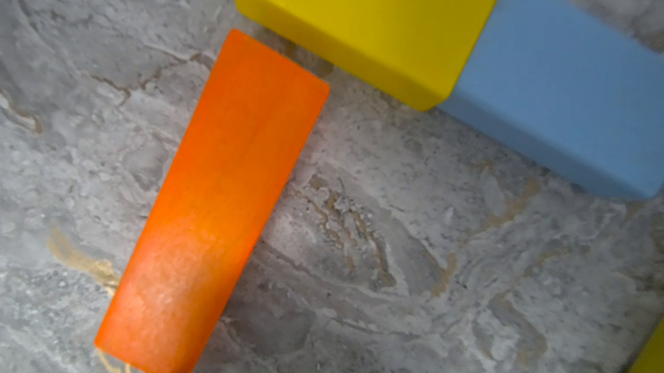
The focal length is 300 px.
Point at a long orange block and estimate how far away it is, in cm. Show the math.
Position in the image: (212, 205)
Opposite edges: (132, 366), (282, 57)
Span in the image = sqrt((282 - 132)^2 + (366 - 57)^2) = 343 px
Physical span: about 8.7 cm
Distance = focal length * physical span / span in the image = 300 * 8.7 / 343 = 7.6 cm
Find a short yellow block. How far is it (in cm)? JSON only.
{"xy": [364, 26], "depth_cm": 7.2}
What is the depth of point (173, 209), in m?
0.078
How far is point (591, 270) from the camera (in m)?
0.096
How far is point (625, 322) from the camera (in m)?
0.098
